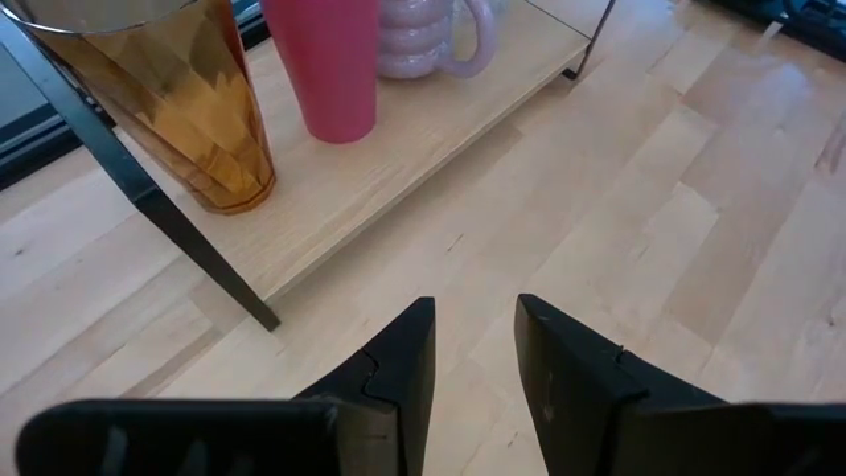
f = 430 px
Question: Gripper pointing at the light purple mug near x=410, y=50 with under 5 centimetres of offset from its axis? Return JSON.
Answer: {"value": false}

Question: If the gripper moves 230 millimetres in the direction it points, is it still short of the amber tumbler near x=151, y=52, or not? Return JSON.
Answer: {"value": false}

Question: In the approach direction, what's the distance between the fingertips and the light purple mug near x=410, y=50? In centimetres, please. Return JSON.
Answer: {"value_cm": 28.0}

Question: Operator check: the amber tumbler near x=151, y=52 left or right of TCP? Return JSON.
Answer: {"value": "left"}

